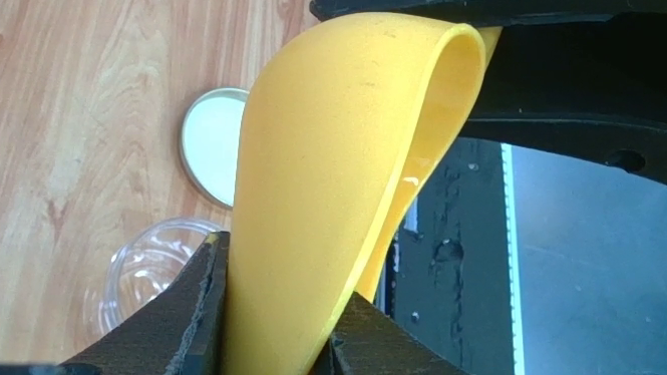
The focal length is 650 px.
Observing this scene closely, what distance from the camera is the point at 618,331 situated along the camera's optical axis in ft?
2.015

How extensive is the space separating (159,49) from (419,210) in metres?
0.232

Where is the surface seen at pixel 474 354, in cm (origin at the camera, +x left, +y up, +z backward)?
(-10.4, -12.4, -50.0)

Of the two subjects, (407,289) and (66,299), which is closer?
(66,299)

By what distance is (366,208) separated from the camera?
10.6cm

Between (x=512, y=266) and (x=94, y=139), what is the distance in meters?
0.351

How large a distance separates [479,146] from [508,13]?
0.432m

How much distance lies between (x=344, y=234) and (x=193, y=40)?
1.221 ft

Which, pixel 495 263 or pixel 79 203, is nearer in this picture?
pixel 79 203

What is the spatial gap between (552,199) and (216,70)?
1.126 feet

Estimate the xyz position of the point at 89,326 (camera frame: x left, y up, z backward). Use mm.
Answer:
(134, -76, -347)

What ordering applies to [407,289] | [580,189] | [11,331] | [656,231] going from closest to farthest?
[11,331]
[407,289]
[580,189]
[656,231]

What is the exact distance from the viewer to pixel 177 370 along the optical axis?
0.074 meters

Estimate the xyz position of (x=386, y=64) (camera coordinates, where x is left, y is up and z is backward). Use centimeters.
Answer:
(-0.9, 2.3, -12.1)

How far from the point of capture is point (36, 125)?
362 mm

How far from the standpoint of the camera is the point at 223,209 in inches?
16.52

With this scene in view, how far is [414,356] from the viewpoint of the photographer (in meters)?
0.084

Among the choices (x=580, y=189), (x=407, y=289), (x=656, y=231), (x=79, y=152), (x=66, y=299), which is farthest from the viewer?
(x=656, y=231)

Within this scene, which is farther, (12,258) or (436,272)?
(436,272)

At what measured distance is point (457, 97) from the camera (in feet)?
0.515

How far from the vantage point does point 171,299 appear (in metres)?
0.102

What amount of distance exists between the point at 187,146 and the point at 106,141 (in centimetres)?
5.2

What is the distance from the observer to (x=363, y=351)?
85 mm
